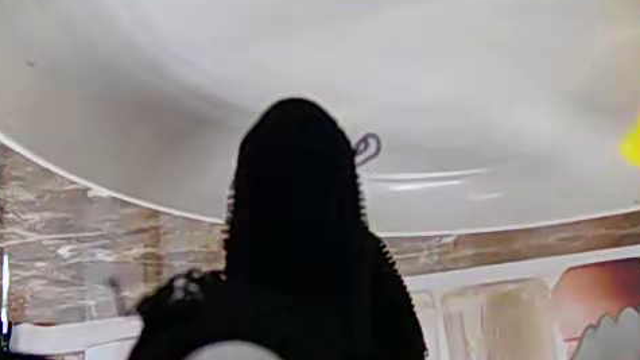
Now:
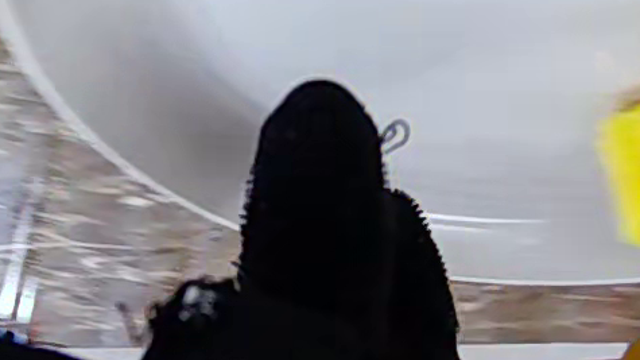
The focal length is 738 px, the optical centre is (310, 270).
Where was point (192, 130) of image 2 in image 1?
[148, 125]
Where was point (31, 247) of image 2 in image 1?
[1, 245]
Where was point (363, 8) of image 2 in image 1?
out of view
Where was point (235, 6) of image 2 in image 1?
[173, 10]
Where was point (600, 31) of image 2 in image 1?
out of view
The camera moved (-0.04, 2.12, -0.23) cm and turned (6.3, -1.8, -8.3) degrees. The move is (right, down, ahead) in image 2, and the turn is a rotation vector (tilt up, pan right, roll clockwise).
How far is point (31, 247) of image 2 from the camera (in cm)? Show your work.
Same point in image 1: (1, 245)
Lens distortion: small
Without the rotation = (1, 245) rotated by (-6.3, 1.8, 8.3) degrees = (29, 284)
Shift in y = 284 − 247 = 37 px
Pixels from centre = 284 − 270 = 14 px
Depth = (focal length × move down − pixels from centre × move ahead) ÷ shift = (738 × 2.12 − 14 × (-0.23)) ÷ 37 = (1564.56 − (-3.22)) ÷ 37 = 1567.78 ÷ 37 = 42.4 cm
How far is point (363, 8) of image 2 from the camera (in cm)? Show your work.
Same point in image 1: out of view, so can't triangulate
Estimated depth ≈ 19.0 cm
